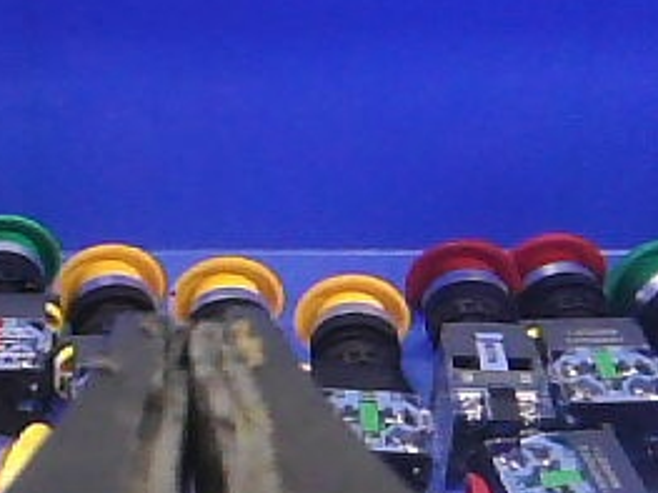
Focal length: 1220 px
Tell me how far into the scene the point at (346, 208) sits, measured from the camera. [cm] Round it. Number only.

47

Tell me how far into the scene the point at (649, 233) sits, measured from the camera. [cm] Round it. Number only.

49

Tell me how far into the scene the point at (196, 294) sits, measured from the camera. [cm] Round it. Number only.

41

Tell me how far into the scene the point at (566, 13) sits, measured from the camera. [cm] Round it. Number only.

44

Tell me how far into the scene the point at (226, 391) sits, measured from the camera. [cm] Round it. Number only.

11

